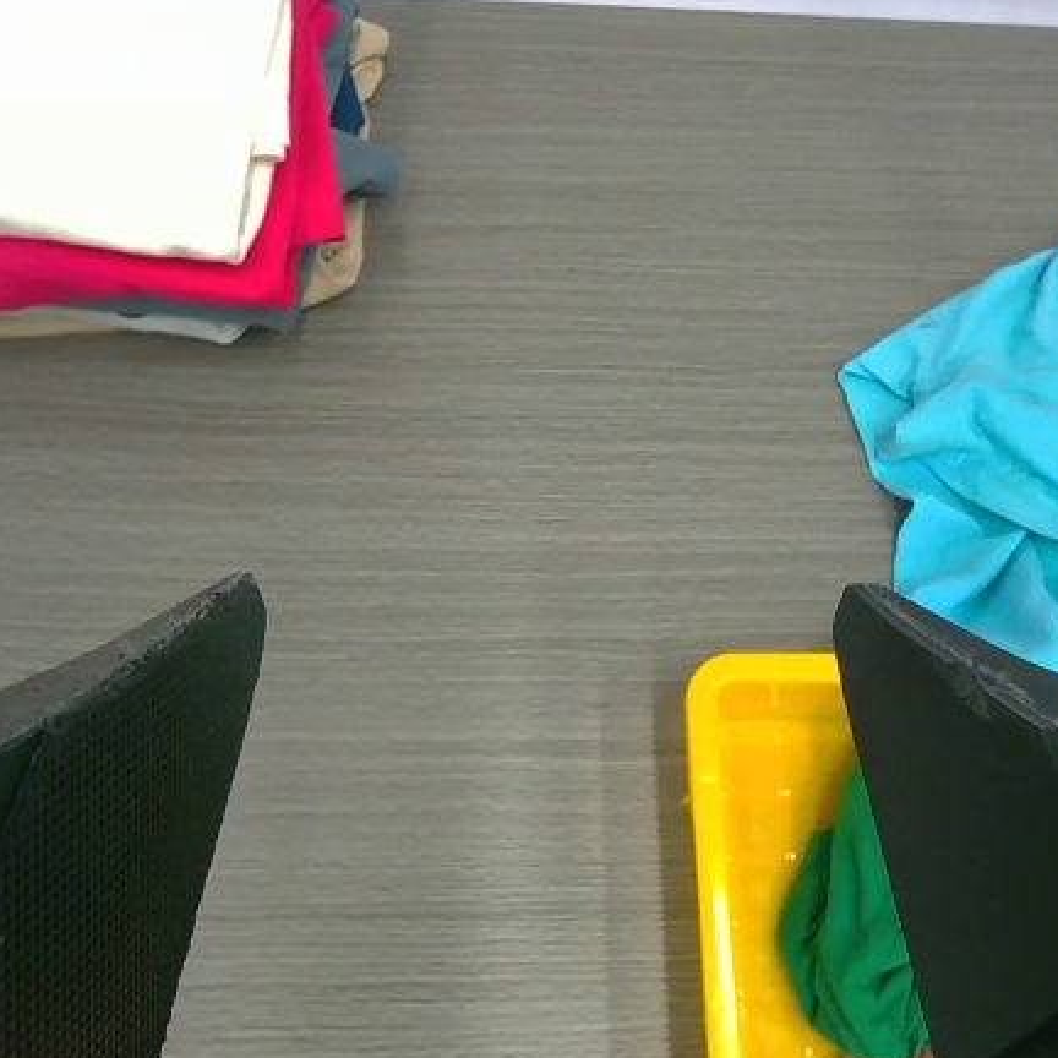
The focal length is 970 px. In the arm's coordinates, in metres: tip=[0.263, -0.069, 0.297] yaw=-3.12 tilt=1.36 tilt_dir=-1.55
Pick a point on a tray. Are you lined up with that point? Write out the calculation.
Tray: at (755, 851)
Spot straight below the gripper: (533, 850)
Offset right in the picture ≈ 0.092 m
Offset up in the picture ≈ 0.000 m
Picture right, in the arm's axes = (cos(yaw), sin(yaw)) = (cos(-3.12), sin(-3.12)) = (-1.000, -0.022)
Picture up, in the arm's axes = (-sin(yaw), cos(yaw)) = (0.022, -1.000)
Move = offset right × picture right + offset up × picture up = 0.092 × (-1.000, -0.022) + 0.000 × (0.022, -1.000) = (-0.092, -0.002) m
Goal = tip + move = (0.263, -0.069) + (-0.092, -0.002) = (0.171, -0.071) m
Length of the move = √((-0.092)² + (-0.002)²) = 0.092 m
Lined up (within 0.02 m)? 0.092 ≥ 0.02, so no
